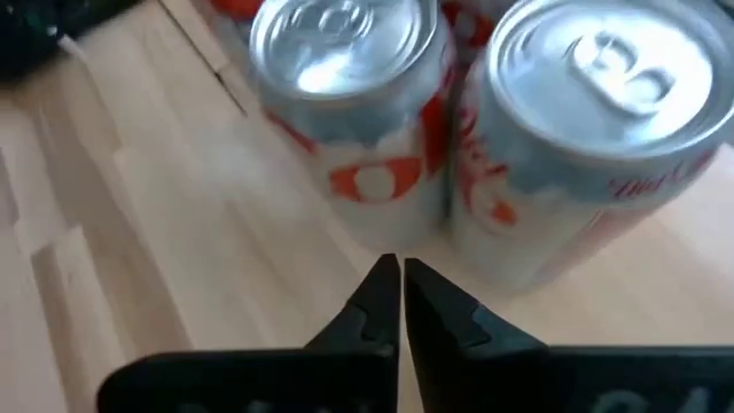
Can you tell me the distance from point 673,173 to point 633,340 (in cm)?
12.6

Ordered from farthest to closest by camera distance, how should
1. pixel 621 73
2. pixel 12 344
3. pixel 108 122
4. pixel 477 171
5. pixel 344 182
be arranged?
1. pixel 108 122
2. pixel 12 344
3. pixel 344 182
4. pixel 477 171
5. pixel 621 73

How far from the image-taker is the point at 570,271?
187 millimetres

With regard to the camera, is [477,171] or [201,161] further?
[201,161]

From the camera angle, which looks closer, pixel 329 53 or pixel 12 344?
pixel 329 53

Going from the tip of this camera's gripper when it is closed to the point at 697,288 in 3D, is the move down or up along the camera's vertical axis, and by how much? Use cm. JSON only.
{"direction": "down", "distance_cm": 2.1}

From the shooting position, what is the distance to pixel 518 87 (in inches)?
3.47

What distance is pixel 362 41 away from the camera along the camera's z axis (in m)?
0.103

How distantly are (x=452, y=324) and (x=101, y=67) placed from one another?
45.3 centimetres

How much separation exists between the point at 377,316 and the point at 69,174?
373 mm

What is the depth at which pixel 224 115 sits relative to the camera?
324 mm

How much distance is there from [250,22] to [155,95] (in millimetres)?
265

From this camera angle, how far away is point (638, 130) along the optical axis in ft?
0.260

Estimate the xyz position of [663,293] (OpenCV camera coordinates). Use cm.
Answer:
(13.9, 4.2, 17.7)

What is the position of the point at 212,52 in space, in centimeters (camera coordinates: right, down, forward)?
(-15.6, -14.9, 35.7)

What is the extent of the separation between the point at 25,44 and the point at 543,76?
1.619ft

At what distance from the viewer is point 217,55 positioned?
1.162ft

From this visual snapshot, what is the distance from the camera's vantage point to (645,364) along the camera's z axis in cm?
3.5

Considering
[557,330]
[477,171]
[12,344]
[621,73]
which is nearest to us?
[621,73]

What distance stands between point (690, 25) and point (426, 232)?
5.05 inches

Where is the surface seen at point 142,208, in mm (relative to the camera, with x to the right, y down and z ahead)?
(-186, 1, 297)

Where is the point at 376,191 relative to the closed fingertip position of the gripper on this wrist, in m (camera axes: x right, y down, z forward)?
(-0.010, -0.024, 0.023)

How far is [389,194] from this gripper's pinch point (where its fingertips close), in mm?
35

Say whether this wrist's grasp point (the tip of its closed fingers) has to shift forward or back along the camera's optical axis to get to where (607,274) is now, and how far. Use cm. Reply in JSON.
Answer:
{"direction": "forward", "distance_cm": 7.5}

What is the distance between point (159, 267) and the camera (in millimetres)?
274

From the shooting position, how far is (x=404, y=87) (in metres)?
0.100

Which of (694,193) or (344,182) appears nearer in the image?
(344,182)
